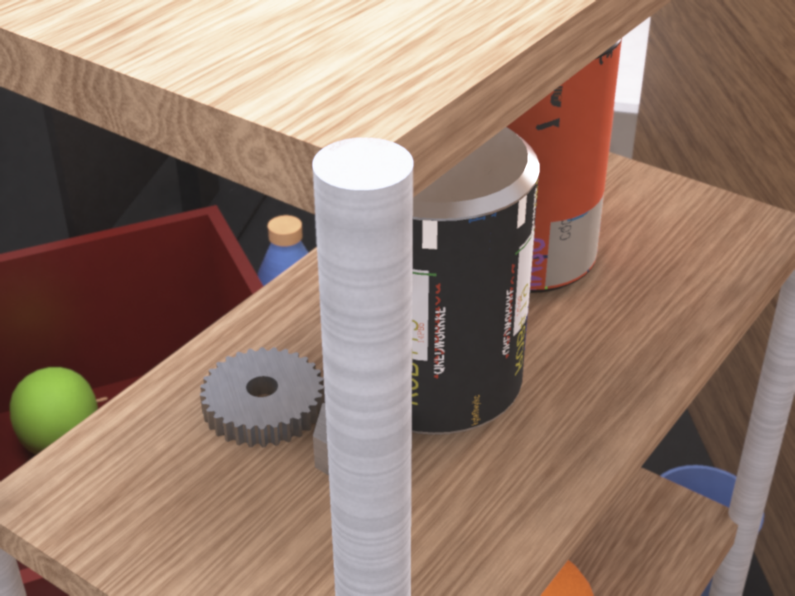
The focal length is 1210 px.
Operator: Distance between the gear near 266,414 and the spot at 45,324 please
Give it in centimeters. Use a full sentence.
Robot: The gear near 266,414 and the spot at 45,324 are 68.9 cm apart.
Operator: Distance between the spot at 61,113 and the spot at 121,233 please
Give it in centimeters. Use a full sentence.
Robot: The spot at 61,113 and the spot at 121,233 are 12.4 cm apart.
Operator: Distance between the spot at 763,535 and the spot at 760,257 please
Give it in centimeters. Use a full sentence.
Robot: The spot at 763,535 and the spot at 760,257 are 101.5 cm apart.
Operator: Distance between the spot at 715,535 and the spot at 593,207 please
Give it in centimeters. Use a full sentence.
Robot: The spot at 715,535 and the spot at 593,207 are 27.8 cm apart.
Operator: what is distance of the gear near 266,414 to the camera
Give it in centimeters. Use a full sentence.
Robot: The gear near 266,414 is at a depth of 48.0 cm.
